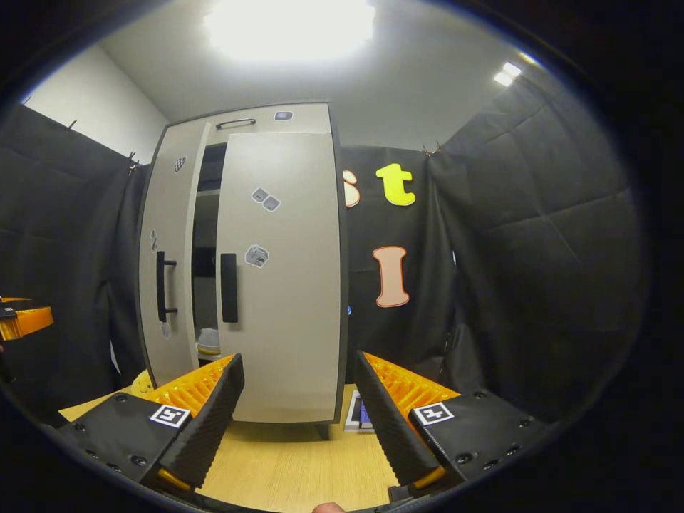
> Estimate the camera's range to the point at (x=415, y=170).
Its depth is about 119.4 cm.
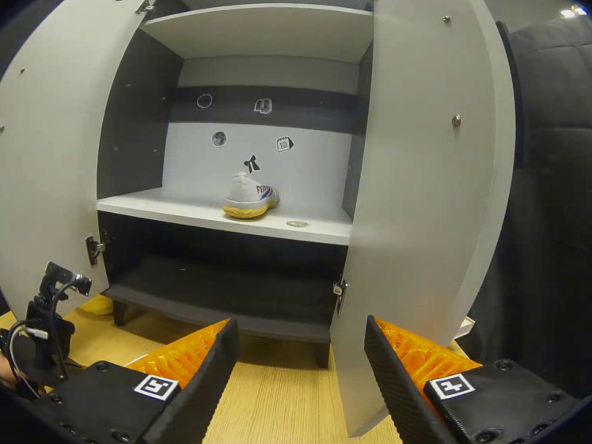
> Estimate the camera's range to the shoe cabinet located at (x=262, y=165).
Its depth is about 60.0 cm.
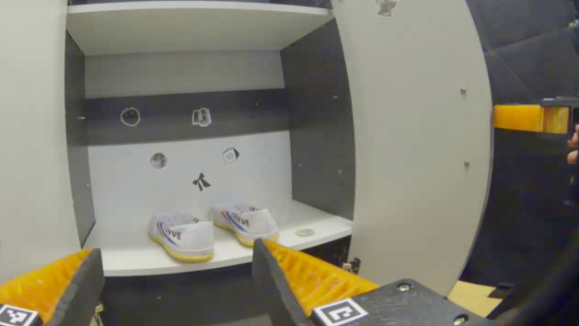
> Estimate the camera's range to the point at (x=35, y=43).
Its depth is about 20.7 cm.
